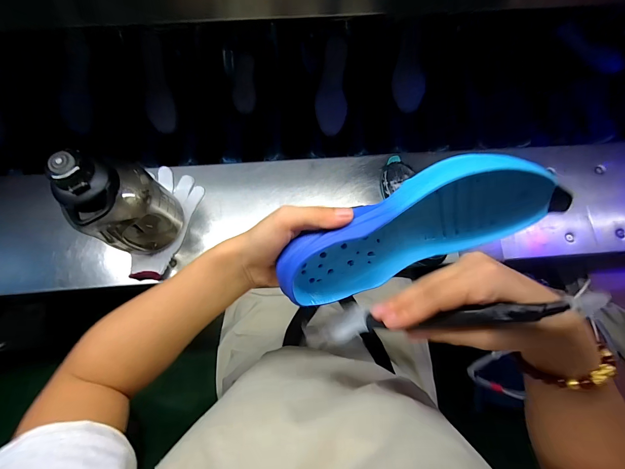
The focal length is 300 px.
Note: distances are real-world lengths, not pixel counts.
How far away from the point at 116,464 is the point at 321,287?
0.182 metres

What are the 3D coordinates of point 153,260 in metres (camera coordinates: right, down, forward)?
(-0.293, 0.047, 0.548)

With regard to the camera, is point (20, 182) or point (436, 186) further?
point (20, 182)

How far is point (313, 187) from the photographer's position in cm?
60.9

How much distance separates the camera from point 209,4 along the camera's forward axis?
69.3 cm

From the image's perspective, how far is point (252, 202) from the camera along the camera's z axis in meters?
0.599

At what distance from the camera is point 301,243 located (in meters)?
0.238

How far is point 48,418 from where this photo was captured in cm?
22.6

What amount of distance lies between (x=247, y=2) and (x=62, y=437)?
0.835m

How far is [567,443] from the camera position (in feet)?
0.824

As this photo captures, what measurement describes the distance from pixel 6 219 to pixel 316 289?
74.4 cm

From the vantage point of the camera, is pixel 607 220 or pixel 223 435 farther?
pixel 607 220

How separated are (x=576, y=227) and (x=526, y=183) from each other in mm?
513

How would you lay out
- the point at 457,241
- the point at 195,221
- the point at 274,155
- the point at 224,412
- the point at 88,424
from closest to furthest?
the point at 88,424
the point at 224,412
the point at 457,241
the point at 195,221
the point at 274,155

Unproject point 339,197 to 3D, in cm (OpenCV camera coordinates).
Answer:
(5.4, -7.5, 60.0)

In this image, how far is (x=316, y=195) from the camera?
60.3 cm

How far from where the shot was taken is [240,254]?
0.815 feet

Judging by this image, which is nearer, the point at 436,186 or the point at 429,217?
the point at 436,186

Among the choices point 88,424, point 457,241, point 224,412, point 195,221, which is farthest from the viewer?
point 195,221

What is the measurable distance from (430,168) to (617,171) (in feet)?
2.272

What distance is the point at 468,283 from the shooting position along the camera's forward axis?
19.3 centimetres

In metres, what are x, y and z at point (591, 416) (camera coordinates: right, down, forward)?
(0.222, 0.145, 0.236)

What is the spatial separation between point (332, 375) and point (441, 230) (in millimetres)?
180
